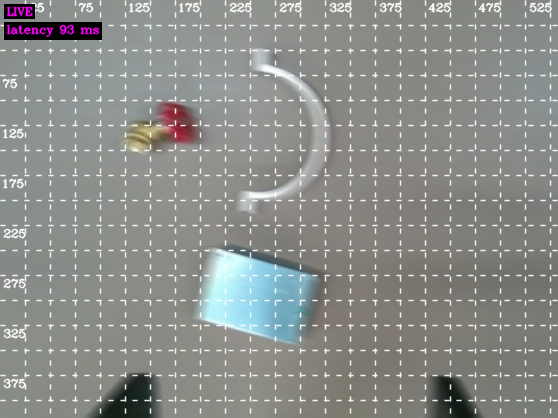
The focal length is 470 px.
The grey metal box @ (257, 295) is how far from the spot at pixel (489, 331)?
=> Approx. 31.4 centimetres
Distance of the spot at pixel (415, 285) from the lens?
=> Approx. 60.6 centimetres
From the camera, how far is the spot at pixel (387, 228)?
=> Approx. 59.9 centimetres
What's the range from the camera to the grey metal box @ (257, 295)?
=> Approx. 59.7 centimetres
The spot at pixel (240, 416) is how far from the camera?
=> Approx. 66.9 centimetres
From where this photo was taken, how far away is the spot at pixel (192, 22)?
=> Approx. 59.1 centimetres
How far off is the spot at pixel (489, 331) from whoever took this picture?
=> Approx. 60.3 centimetres
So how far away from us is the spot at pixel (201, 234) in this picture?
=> Approx. 63.4 centimetres
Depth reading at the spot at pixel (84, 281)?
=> Approx. 66.6 centimetres
